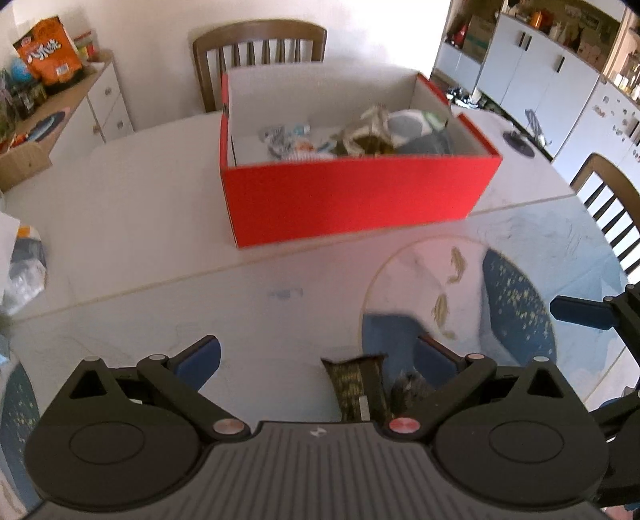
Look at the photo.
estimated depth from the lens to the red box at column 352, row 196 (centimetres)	26
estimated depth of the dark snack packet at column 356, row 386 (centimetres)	21
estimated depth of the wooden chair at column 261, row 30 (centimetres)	75
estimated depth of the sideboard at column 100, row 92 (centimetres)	58
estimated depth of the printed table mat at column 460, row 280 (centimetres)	30
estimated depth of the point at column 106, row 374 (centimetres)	7
